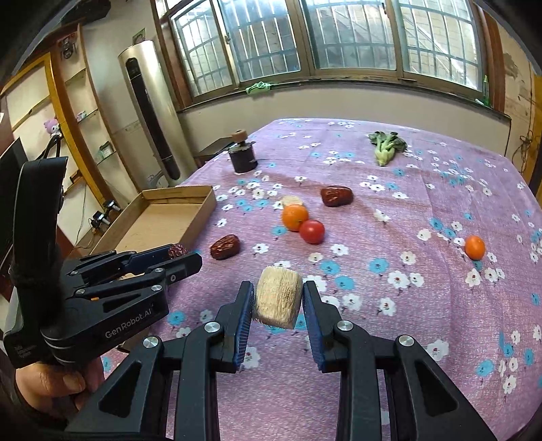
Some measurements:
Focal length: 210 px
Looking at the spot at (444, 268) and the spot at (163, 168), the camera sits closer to the spot at (444, 268).
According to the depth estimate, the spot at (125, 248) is 32.5 cm from the camera.
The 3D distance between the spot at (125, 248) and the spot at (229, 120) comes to 161.2 cm.
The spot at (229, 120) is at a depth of 158.4 cm.
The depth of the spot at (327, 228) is 28.0 cm.
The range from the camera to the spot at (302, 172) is 39.9 cm.
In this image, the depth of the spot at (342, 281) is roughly 21.9 cm.
